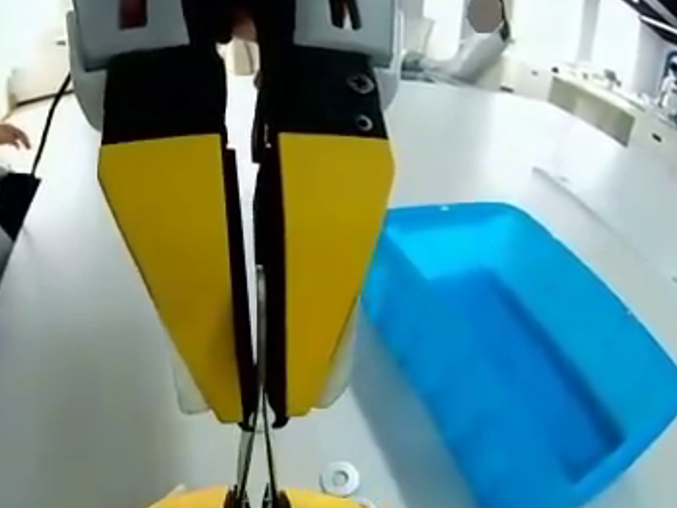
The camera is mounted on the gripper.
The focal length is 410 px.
From where the picture was taken, pixel column 102, row 98 is about 0.066 m away.
The depth of pixel column 430, row 69 is 2.031 m.
The z-distance from the camera to pixel column 549, row 361 is 0.215 m.
Between pixel column 430, row 72 and pixel column 164, row 314, the one that comes first in depth is pixel column 164, row 314.
Between pixel column 530, row 51 and pixel column 189, row 255, the one that lies farther from the camera is pixel column 530, row 51.
